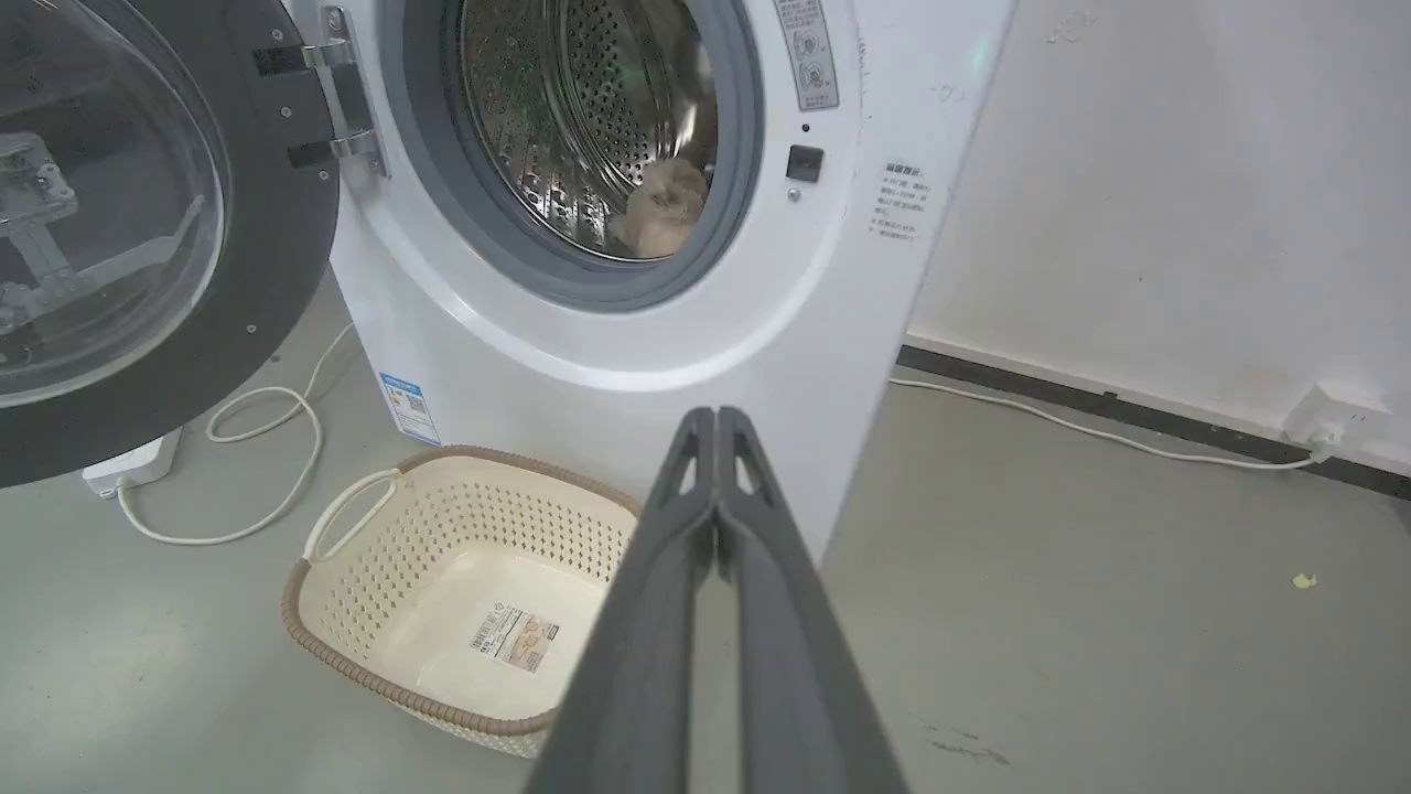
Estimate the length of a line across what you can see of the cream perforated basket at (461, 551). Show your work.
Real span ~ 25.5 cm
Endpoints: (397, 705), (503, 454)
Span in pixels = sqrt((503 - 397)**2 + (705 - 454)**2) = 272 px
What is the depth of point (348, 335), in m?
1.000
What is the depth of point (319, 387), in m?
0.893
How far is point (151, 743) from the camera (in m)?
0.483
